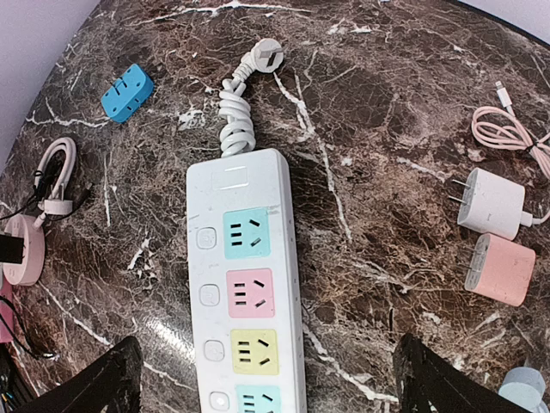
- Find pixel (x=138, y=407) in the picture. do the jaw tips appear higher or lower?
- Higher.
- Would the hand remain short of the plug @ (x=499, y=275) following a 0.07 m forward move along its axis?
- No.
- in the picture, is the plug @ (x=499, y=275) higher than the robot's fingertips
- Yes.
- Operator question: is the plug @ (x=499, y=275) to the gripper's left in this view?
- No.
